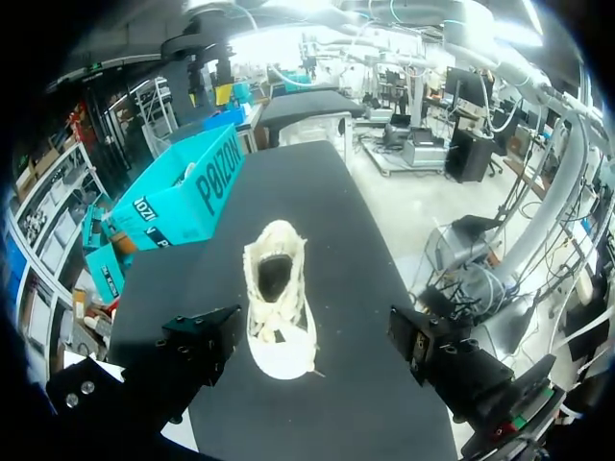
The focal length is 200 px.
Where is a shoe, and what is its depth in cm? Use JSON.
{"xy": [281, 327], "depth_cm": 21.8}
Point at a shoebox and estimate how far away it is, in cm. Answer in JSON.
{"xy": [169, 206], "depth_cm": 34.9}
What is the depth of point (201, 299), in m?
0.347
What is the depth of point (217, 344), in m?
0.072
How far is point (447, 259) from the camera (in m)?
0.864
